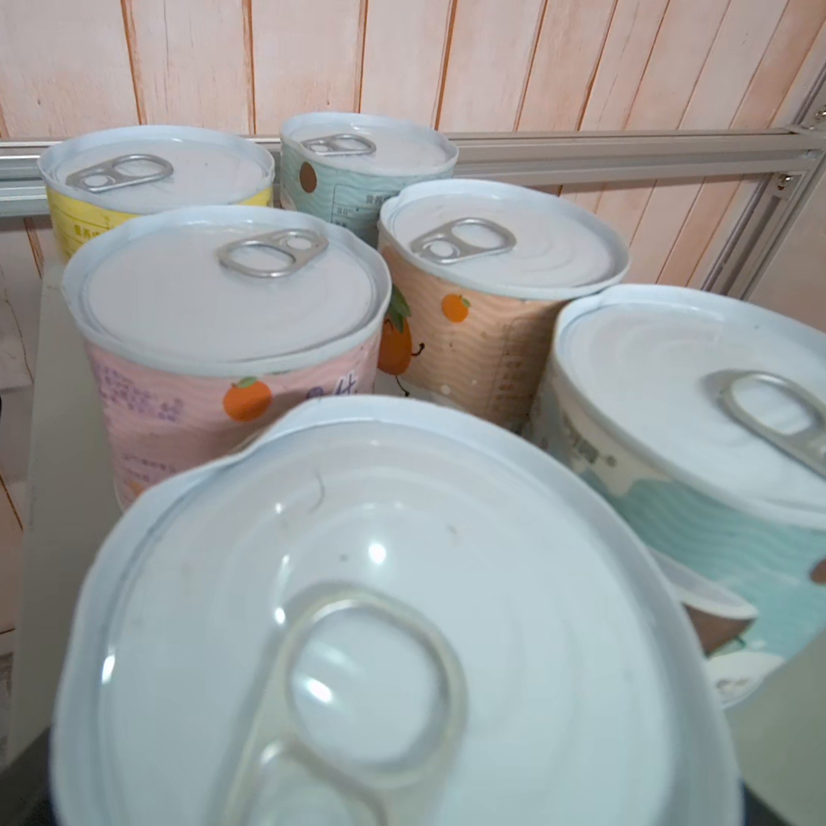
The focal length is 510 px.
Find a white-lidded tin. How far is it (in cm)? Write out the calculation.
Pixel: (383, 631)
Edge pixels: (77, 611), (681, 611)
Apparent size = 681 - 77 = 604 px
Actual size ≈ 7.6 cm
Distance from the camera = focal length × actual size / apparent size = 510 × 7.6 / 604 = 6.4 cm
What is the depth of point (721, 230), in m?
0.59
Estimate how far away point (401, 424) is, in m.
0.09
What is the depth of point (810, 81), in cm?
50.1
